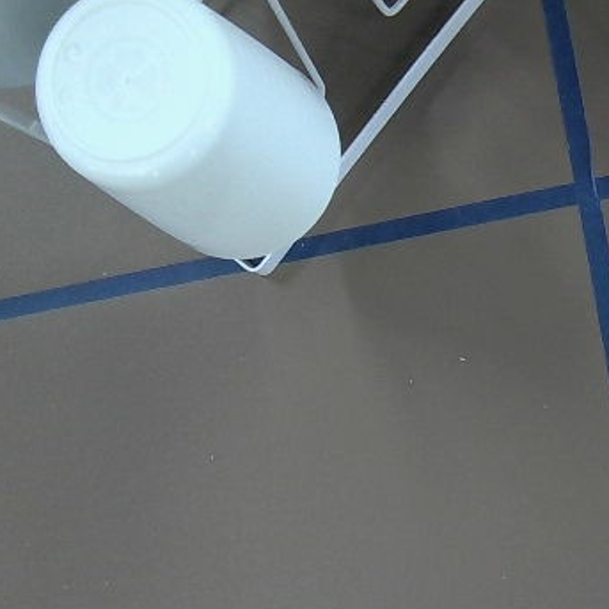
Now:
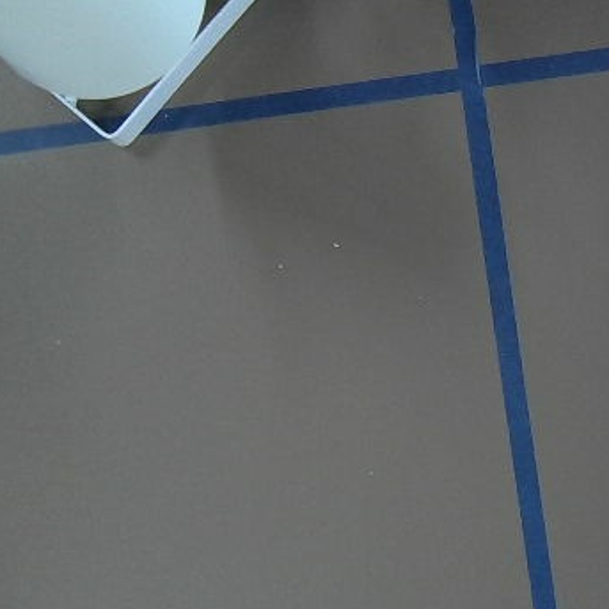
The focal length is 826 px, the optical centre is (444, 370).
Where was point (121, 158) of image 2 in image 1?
[263, 286]
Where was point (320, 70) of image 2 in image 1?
[442, 193]
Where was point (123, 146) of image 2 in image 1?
[265, 275]
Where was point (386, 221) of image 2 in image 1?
[509, 333]
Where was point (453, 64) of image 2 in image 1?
[569, 179]
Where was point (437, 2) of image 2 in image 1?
[552, 120]
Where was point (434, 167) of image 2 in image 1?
[554, 280]
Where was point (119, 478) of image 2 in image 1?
[269, 583]
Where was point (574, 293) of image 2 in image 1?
out of view
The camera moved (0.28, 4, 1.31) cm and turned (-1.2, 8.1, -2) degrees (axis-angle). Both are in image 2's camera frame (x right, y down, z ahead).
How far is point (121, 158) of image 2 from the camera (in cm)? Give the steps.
In image 1: (263, 286)
Lens distortion: small
Corrected for the turn = (263, 286) rotated by (1.2, -8.1, 2) degrees = (139, 256)
Shift in y = 256 − 158 = 98 px
Pixels from centre = 256 − 370 = -114 px
Depth = (focal length × move down − pixels from centre × move ahead) ÷ shift = (826 × 4 − (-114) × 1.31) ÷ 98 = (3304 − (-149.34)) ÷ 98 = 3453.34 ÷ 98 = 35.2 cm
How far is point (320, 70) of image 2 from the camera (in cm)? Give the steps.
In image 1: (442, 193)
Lens distortion: small
Corrected for the turn = (442, 193) rotated by (1.2, -8.1, 2) degrees = (331, 171)
Shift in y = 171 − 70 = 101 px
Pixels from centre = 171 − 370 = -199 px
Depth = (focal length × move down − pixels from centre × move ahead) ÷ shift = (826 × 4 − (-199) × 1.31) ÷ 101 = (3304 − (-260.69)) ÷ 101 = 3564.69 ÷ 101 = 35.3 cm
